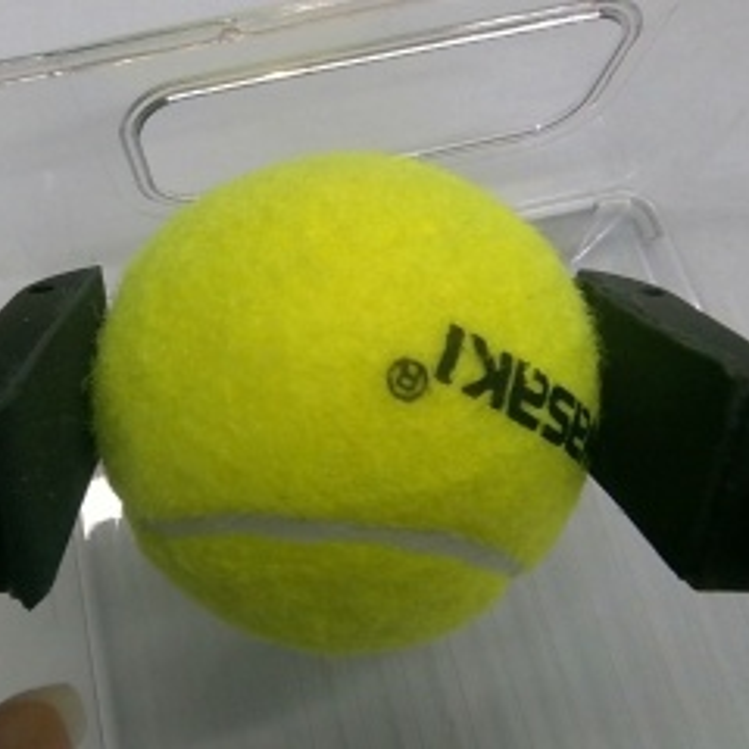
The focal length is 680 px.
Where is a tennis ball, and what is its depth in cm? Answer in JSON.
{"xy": [344, 372], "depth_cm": 7.7}
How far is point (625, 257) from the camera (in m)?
0.166
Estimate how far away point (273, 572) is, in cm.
8.4
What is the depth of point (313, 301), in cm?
7.8
